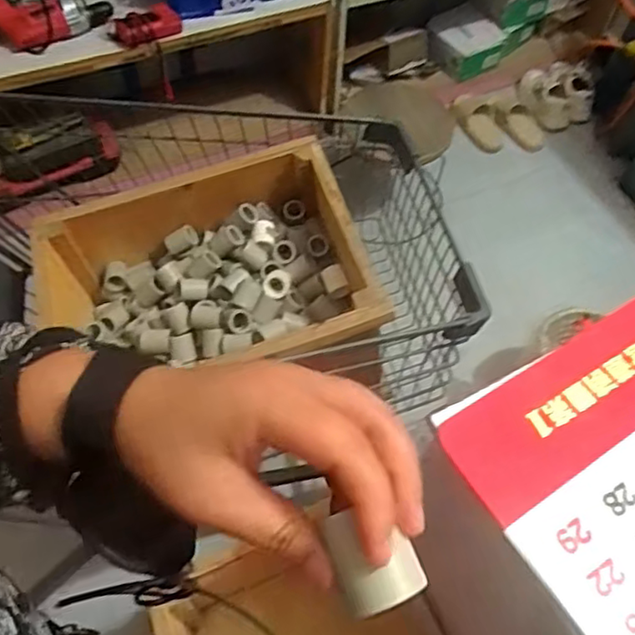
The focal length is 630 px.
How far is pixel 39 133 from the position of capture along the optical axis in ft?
5.053

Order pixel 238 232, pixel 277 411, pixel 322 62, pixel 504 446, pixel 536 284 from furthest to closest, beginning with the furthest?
1. pixel 536 284
2. pixel 322 62
3. pixel 238 232
4. pixel 504 446
5. pixel 277 411

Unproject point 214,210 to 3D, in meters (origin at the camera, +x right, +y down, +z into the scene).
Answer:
(-0.158, -0.164, 0.964)

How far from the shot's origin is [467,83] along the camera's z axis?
2033 mm

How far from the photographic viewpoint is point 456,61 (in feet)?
6.582

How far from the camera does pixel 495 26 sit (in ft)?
6.602

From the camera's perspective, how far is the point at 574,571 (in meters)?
0.516

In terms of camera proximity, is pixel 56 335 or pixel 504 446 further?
pixel 504 446

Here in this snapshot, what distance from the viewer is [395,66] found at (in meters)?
1.925

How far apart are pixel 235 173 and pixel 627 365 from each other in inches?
21.83

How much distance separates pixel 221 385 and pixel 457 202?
1.798 m

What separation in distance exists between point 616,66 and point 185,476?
2058mm

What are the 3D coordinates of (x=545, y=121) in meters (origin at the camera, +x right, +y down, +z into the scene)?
(0.713, -0.614, 1.951)

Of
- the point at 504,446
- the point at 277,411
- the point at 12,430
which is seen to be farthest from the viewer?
the point at 504,446

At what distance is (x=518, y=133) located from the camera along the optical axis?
1959 mm

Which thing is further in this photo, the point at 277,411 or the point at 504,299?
the point at 504,299

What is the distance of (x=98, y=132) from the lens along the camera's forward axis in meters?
1.570

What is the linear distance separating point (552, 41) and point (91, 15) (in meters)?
1.534

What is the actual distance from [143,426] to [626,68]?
203.6cm

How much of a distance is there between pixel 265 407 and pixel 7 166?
5.382 feet

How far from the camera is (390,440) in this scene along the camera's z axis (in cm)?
25.3

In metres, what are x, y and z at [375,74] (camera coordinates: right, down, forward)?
(0.180, -0.748, 1.910)

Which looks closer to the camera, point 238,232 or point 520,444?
point 520,444
